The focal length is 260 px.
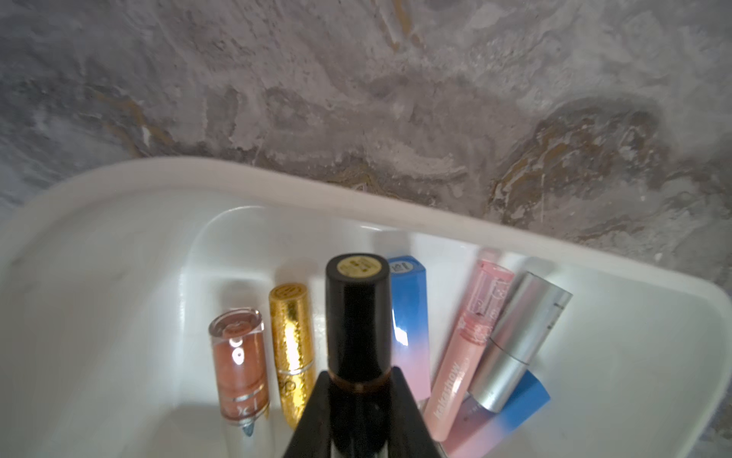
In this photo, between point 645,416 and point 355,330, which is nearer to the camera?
point 355,330

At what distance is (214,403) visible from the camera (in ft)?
0.455

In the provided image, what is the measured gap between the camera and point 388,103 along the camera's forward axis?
115 mm

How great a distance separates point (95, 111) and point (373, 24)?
0.113 meters

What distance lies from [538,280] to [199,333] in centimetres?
17.4

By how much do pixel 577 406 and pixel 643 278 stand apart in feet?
0.355

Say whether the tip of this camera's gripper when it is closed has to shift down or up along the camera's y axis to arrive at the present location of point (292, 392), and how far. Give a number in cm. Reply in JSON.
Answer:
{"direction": "down", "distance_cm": 2.2}

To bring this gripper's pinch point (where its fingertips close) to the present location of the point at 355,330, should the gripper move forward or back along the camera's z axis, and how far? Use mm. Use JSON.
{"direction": "back", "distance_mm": 26}

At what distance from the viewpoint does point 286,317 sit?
11.5 cm

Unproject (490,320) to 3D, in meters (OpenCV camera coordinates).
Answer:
(0.067, 0.042, 0.131)

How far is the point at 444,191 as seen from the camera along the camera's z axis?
130 millimetres

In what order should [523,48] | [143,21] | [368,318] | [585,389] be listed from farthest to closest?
[585,389] > [523,48] > [143,21] > [368,318]

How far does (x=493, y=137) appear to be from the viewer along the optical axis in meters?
0.128

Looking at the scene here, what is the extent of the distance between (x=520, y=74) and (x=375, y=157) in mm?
80

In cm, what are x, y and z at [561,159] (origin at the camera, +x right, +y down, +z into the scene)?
(10.9, -3.7, 13.8)

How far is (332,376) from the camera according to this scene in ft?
0.252

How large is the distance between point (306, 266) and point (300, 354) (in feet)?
0.127

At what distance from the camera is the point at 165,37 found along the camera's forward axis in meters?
0.095

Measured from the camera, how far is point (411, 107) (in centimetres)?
11.7

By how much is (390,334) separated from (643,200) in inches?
7.39

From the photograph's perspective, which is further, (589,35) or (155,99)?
(589,35)

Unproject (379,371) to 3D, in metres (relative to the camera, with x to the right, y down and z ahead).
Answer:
(0.006, 0.037, 0.073)

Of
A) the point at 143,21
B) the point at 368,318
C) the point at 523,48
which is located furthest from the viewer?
the point at 523,48

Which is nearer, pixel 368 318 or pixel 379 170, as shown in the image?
pixel 368 318

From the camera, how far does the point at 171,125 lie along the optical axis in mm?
103

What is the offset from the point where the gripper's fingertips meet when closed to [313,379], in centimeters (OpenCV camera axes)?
(-2.3, 1.7, 3.2)

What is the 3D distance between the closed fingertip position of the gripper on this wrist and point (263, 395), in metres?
0.059
